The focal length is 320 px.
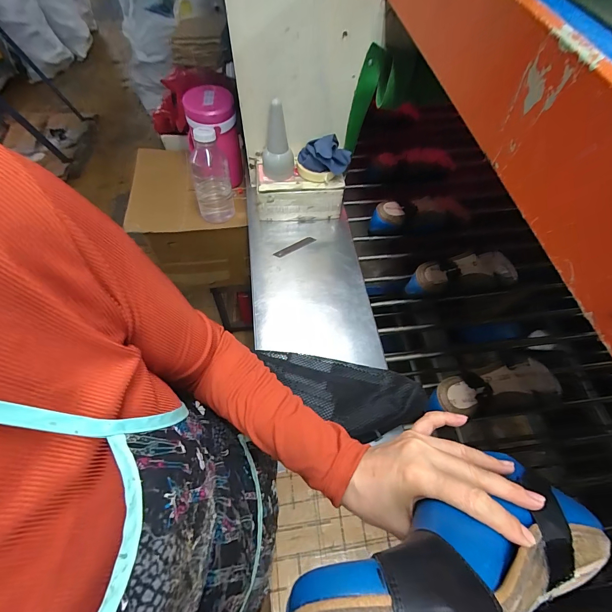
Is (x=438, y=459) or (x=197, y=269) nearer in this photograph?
(x=438, y=459)

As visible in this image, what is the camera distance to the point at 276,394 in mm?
325

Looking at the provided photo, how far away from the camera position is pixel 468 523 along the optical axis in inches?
8.14

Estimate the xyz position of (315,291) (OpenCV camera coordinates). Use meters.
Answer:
(0.021, -0.031, 0.669)

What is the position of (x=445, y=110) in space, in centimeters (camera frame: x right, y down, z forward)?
(45.5, -63.5, 104.3)

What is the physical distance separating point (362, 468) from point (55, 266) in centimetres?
25.0

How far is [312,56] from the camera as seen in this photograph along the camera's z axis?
1.825ft

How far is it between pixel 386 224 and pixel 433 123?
22.03 inches

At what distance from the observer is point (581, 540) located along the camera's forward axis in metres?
0.23

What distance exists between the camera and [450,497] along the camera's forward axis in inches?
8.44

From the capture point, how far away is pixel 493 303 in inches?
35.03

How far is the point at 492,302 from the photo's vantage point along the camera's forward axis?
0.89 m

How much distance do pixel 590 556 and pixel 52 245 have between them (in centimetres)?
38.4

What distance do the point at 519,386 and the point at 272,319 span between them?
0.46 meters

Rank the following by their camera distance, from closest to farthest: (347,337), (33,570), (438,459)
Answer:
(33,570)
(438,459)
(347,337)

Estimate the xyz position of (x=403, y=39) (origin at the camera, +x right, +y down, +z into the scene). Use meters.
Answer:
(0.174, -0.477, 0.574)

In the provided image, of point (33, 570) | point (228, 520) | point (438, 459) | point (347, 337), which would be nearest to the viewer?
point (33, 570)

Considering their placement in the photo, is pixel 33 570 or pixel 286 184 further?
pixel 286 184

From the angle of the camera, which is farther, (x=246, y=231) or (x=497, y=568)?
(x=246, y=231)

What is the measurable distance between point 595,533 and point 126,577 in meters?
0.31

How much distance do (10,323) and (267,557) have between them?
0.34 metres

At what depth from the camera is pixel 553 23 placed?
0.777 feet

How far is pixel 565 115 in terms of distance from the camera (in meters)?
0.23
